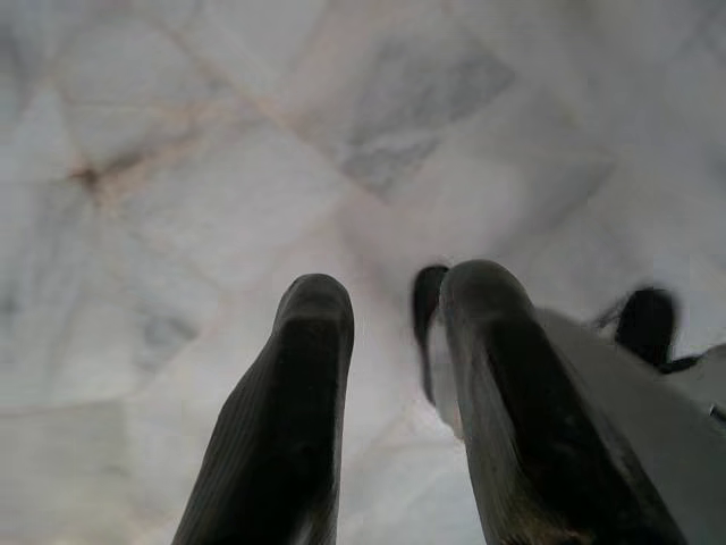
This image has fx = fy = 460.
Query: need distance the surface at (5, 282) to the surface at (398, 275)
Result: 551 millimeters
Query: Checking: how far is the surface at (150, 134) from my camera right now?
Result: 623 millimeters
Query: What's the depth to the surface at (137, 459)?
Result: 658 millimeters
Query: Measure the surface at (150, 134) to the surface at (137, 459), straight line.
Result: 459 millimeters
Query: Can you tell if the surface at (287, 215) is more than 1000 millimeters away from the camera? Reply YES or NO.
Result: NO
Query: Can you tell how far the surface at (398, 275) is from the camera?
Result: 632 millimeters
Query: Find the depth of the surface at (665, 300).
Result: 623 millimeters
